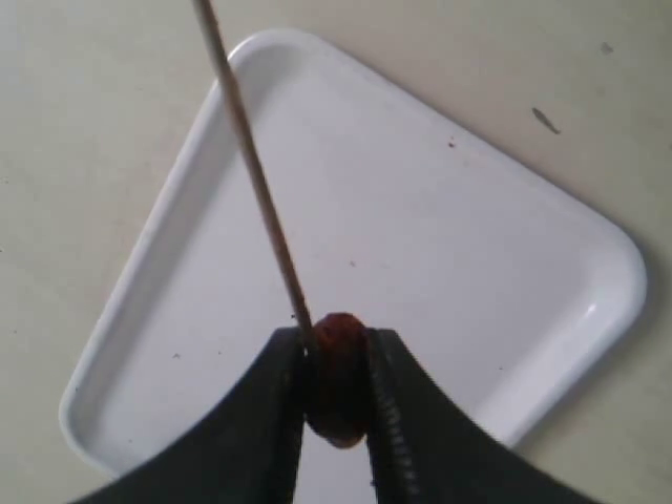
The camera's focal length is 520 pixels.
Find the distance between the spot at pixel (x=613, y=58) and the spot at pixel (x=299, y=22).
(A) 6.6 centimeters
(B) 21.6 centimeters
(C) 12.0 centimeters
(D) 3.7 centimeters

C

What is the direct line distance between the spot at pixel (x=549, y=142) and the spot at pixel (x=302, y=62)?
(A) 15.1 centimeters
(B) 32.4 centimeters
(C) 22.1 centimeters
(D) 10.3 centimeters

D

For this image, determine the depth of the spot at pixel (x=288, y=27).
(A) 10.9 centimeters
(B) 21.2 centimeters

B

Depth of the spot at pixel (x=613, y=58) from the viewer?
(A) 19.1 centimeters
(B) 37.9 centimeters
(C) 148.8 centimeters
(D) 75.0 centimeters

A

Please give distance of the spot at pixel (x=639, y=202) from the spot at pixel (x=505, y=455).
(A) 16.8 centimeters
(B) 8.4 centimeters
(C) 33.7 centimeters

A

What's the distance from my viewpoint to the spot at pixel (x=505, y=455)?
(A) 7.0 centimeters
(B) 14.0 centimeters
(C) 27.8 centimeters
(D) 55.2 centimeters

A

